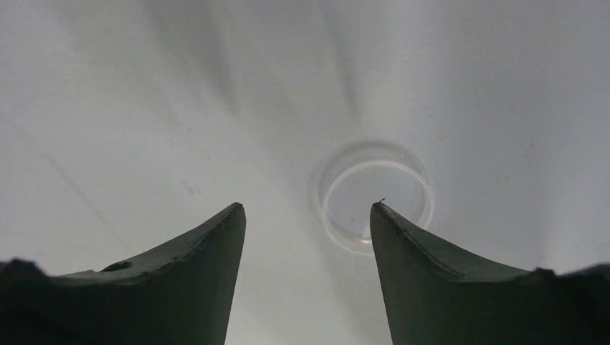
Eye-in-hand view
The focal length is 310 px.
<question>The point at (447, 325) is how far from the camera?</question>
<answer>Approx. 6.5 cm</answer>
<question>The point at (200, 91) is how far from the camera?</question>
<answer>Approx. 16.8 cm</answer>
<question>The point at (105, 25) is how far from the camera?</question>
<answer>Approx. 15.5 cm</answer>
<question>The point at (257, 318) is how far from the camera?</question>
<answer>Approx. 23.7 cm</answer>
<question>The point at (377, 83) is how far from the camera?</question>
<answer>Approx. 16.2 cm</answer>
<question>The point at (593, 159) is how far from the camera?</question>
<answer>Approx. 17.6 cm</answer>
